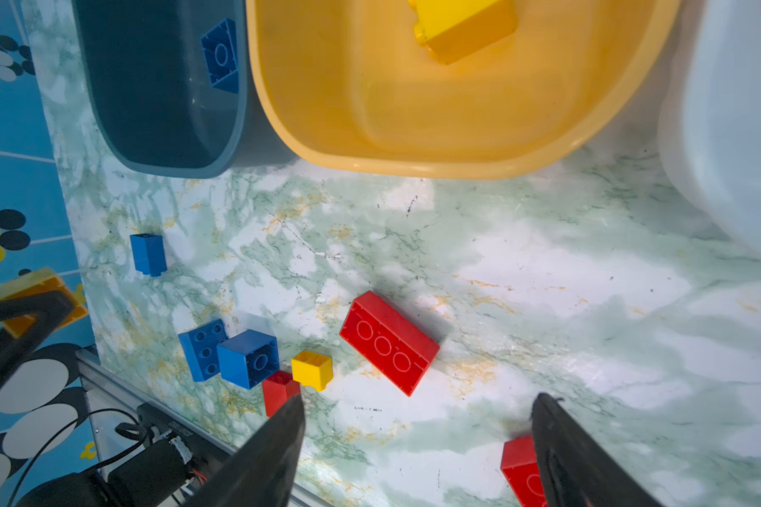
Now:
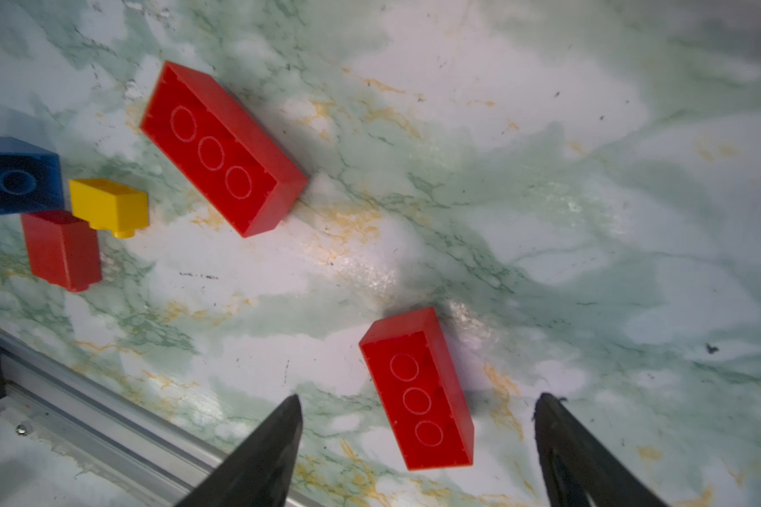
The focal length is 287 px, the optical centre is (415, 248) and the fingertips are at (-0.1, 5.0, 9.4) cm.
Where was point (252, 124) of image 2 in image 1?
[399, 316]
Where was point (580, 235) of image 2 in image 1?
[659, 371]
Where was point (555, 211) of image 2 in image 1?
[633, 355]
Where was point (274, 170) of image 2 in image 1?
[423, 353]
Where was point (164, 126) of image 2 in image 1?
[353, 332]
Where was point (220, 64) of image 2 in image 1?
[372, 279]
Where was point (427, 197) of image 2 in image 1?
[528, 350]
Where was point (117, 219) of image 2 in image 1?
[320, 381]
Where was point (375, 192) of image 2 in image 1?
[488, 349]
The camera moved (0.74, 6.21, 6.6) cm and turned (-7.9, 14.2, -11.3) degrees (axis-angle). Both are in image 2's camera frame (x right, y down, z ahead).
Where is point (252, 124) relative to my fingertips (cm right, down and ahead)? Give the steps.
Same point in image 1: (399, 316)
Lens distortion: small, but non-square pixels can throw off triangulation
Estimated depth ~ 12.8 cm
Right of the camera ~ -7.4 cm
Down from the camera ~ -5.2 cm
From the fingertips = (right, down, depth) - fingertips = (-7.4, -5.2, 12.8) - (-0.1, 5.0, 9.4) = (-7.3, -10.2, 3.4) cm
Between the fingers? no
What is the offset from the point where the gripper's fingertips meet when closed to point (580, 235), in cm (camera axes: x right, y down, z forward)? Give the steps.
Same point in image 1: (659, 371)
Lens distortion: small
Without the rotation = (659, 371) rotated by (7.9, -14.2, 11.3) degrees = (529, 343)
Parallax in y = 343 - 235 = 108 px
Pixels from centre = 343 - 248 = 95 px
Depth = (focal length * move down - pixels from centre * move ahead) / parallax = (287 * 6.21 - 95 * 6.6) / 108 = (1782.27 - 627) / 108 = 1155.27 / 108 = 10.7 cm
Right of the camera = (x - centre x) * depth / focal length = (580 - 415) * 10.7 / 287 = 6.2 cm
Down from the camera = (y - centre y) * depth / focal length = (235 - 248) * 10.7 / 287 = -0.5 cm
From the fingertips = (right, down, depth) - fingertips = (6.2, -0.5, 10.7) - (-0.1, 5.0, 9.4) = (6.3, -5.5, 1.3) cm
Between the fingers? no
